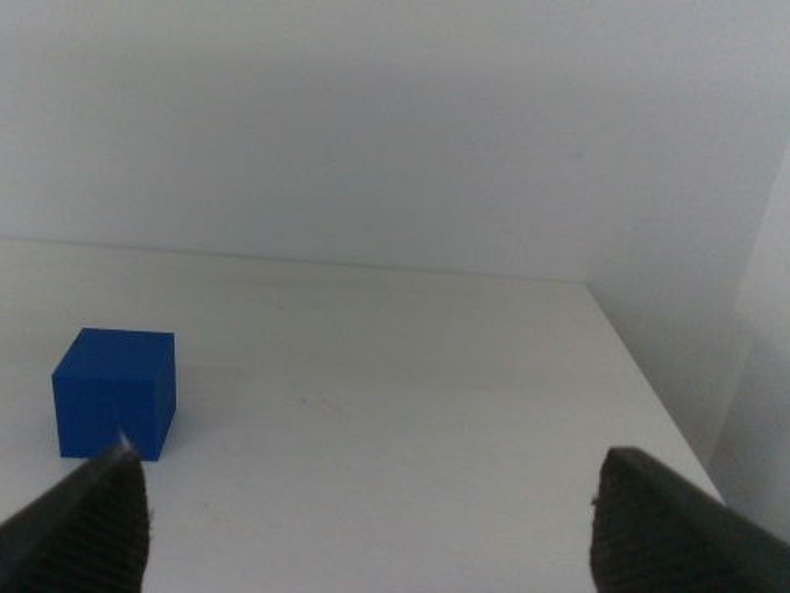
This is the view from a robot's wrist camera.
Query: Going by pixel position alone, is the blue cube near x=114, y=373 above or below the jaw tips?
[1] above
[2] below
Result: 1
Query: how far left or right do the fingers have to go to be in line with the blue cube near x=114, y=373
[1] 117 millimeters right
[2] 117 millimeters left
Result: 2
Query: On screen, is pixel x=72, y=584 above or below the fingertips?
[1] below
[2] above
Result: 1
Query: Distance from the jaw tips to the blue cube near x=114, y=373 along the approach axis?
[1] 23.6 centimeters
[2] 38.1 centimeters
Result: 1
